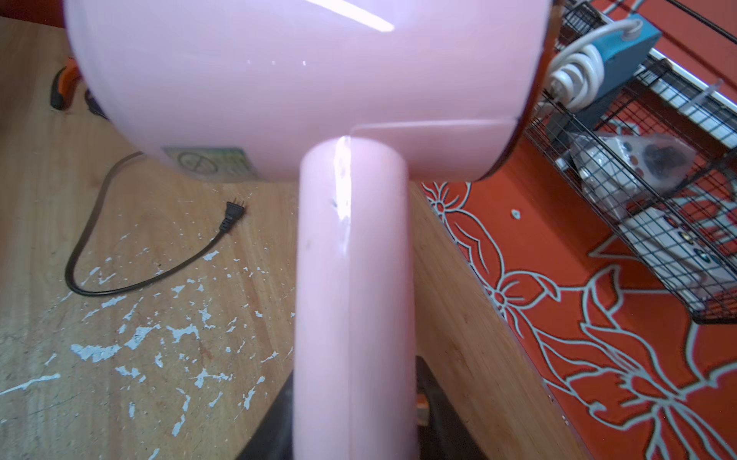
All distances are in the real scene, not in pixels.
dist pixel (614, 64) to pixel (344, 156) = 35 cm.
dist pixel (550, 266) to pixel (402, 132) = 55 cm.
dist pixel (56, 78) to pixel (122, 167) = 17 cm.
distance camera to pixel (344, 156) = 6 cm.
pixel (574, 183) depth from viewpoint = 32 cm.
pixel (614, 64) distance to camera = 26 cm.
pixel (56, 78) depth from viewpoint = 39 cm.
